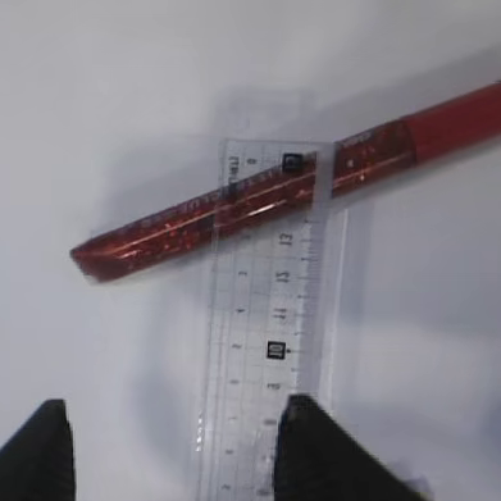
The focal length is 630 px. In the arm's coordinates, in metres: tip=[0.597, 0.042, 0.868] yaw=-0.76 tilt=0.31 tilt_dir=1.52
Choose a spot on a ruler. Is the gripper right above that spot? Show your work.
Ruler: at (274, 274)
Spot straight below the gripper: (210, 332)
Offset right in the picture ≈ 0.017 m
Offset up in the picture ≈ 0.017 m
Picture right, in the arm's axes = (cos(yaw), sin(yaw)) = (cos(-0.76), sin(-0.76)) = (0.725, -0.689)
Picture up, in the arm's axes = (-sin(yaw), cos(yaw)) = (0.689, 0.725)
Move = offset right × picture right + offset up × picture up = 0.017 × (0.725, -0.689) + 0.017 × (0.689, 0.725) = (0.024, 0.001) m
New position = tip + move = (0.597, 0.042) + (0.024, 0.001) = (0.621, 0.043) m
Length of the move = √(0.024² + 0.001²) = 0.024 m
Lined up (within 0.02 m)? 0.024 ≥ 0.02, so no
